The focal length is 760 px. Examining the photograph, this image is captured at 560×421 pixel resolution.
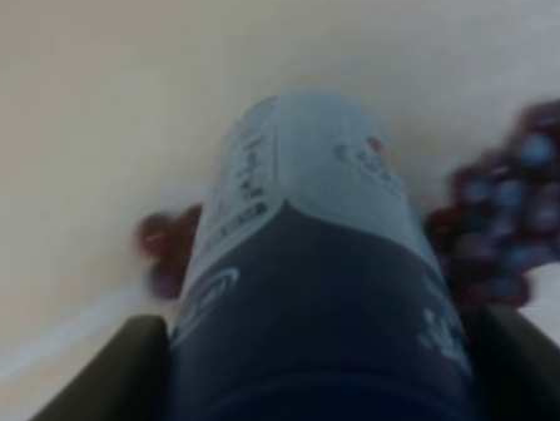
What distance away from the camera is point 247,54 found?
34.7 cm

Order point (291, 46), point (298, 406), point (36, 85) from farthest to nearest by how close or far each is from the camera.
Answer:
point (291, 46) > point (36, 85) > point (298, 406)

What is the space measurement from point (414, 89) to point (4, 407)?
0.240m

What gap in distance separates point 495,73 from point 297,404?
352 millimetres

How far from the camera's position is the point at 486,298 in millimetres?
354

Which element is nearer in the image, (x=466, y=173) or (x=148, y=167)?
(x=148, y=167)

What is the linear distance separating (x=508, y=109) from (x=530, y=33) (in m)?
0.043

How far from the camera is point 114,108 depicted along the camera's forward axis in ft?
1.066

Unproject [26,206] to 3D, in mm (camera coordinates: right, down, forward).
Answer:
(-104, -2, 315)

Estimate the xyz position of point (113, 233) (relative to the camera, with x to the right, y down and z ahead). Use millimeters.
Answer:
(-72, 10, 331)

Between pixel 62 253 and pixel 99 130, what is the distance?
0.054 metres

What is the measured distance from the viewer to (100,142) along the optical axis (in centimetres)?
32.4

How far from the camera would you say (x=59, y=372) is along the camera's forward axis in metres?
0.329

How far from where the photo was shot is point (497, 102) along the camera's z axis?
40.7cm

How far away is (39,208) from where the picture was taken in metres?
0.317

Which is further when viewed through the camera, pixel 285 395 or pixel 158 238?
pixel 158 238

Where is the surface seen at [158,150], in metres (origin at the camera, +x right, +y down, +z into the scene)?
(-0.054, -0.026, 0.335)

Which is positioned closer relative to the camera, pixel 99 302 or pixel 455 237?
pixel 99 302

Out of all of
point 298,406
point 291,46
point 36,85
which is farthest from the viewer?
point 291,46

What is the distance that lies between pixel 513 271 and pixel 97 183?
188 mm

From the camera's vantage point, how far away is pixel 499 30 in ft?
1.319

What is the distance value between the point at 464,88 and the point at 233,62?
0.129 meters

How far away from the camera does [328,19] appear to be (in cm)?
36.2
